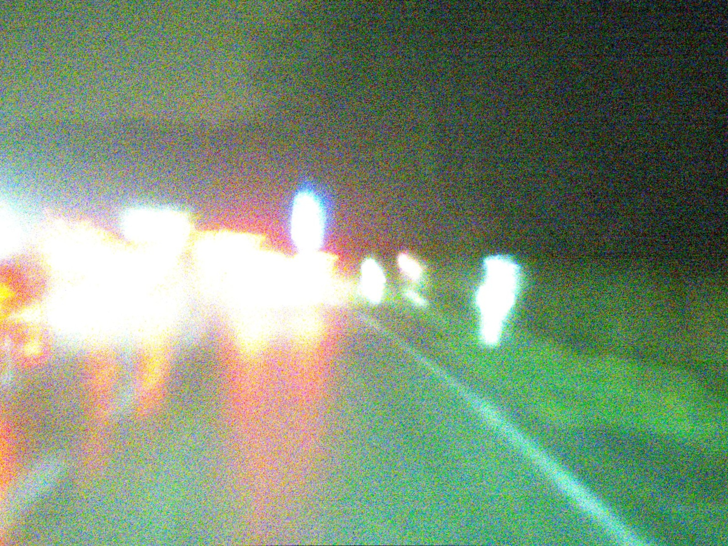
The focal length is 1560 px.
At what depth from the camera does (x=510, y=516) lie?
354 inches

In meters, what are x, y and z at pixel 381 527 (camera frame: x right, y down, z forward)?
(0.09, 1.39, 8.57)

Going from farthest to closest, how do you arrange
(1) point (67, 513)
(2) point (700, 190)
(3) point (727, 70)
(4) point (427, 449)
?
1. (3) point (727, 70)
2. (2) point (700, 190)
3. (4) point (427, 449)
4. (1) point (67, 513)

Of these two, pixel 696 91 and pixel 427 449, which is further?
pixel 696 91

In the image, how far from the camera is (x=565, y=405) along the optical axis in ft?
49.0

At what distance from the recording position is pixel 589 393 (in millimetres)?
16371

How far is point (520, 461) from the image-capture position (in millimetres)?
11266

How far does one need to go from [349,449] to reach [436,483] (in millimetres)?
1548

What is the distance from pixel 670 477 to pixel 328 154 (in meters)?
60.3

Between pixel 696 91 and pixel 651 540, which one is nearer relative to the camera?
pixel 651 540

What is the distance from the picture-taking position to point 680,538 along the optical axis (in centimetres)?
843

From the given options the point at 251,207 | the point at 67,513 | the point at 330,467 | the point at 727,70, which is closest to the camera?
the point at 67,513

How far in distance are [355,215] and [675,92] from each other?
1731 inches

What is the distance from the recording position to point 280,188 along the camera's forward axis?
70.2 metres

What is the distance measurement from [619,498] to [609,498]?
0.24 meters

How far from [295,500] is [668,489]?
93.3 inches

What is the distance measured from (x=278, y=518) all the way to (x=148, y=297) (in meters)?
28.0

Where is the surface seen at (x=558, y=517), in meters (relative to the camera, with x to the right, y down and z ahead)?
(1.11, 1.38, 8.91)

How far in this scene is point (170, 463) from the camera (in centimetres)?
1089

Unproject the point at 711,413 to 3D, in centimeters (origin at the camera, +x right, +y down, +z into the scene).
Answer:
(322, 130, 1449)

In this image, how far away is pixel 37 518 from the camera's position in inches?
344

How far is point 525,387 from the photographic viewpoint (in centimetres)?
1702

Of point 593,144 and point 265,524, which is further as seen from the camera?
point 593,144
